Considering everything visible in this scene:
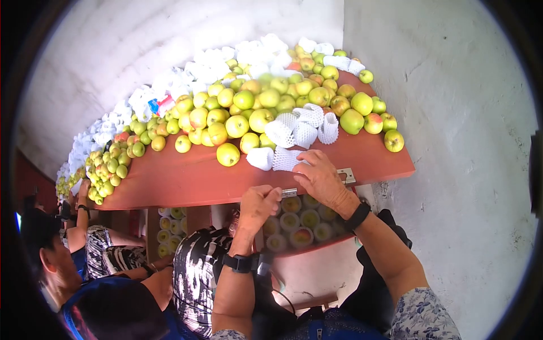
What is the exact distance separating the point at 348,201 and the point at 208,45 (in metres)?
0.938

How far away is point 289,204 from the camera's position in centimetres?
73.4

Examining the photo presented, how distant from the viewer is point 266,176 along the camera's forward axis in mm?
475

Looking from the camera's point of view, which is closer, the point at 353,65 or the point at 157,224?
the point at 353,65

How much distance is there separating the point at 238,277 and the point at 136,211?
1.036 metres

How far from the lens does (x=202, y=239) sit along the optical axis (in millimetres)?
422

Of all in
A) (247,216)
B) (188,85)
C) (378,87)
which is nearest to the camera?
(247,216)

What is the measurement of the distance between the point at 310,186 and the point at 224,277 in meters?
0.252

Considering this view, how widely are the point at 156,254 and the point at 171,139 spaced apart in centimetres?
57.8

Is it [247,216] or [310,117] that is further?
[310,117]

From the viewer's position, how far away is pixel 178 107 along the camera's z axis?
0.528 m

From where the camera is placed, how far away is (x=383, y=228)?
279mm

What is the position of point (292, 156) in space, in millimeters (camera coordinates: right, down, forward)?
(34, -45, 447)

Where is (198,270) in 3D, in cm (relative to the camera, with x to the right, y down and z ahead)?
(-21.1, 25.1, 36.7)

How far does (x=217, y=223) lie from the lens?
0.857 meters

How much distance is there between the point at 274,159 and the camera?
0.444 meters

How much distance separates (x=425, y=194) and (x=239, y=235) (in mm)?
537

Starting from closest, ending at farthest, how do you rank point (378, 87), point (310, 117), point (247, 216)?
1. point (247, 216)
2. point (310, 117)
3. point (378, 87)

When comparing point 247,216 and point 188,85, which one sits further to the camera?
point 188,85

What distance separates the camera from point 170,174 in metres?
0.532

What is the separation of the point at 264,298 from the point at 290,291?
418 mm

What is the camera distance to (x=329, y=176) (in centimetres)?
32.8

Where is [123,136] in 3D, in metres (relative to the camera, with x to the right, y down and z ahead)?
(-0.855, -0.205, 0.647)
